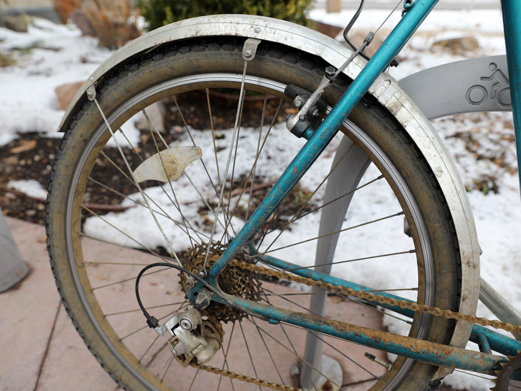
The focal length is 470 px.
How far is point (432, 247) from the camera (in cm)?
64.3
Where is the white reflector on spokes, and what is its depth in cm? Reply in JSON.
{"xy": [167, 164], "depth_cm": 77.5}
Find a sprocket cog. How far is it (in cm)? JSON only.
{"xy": [225, 280], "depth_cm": 75.4}
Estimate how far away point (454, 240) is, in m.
0.62
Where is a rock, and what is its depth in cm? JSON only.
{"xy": [458, 44], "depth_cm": 274.5}
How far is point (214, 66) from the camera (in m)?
0.68
